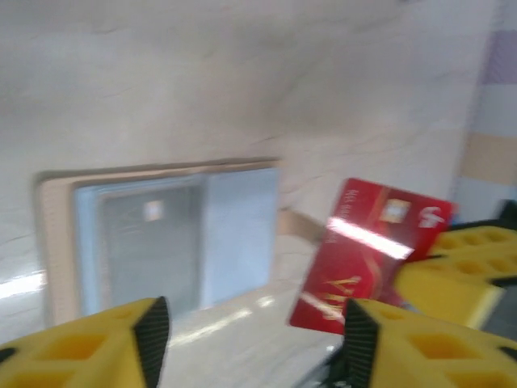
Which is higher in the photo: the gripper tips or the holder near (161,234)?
The holder near (161,234)
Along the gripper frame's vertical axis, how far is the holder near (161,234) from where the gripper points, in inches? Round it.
Down: 1 inch
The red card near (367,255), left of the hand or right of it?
Right
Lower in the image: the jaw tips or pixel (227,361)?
Pixel (227,361)
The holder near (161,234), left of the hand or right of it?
Left
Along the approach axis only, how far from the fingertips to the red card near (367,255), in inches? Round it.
Roughly 2 inches
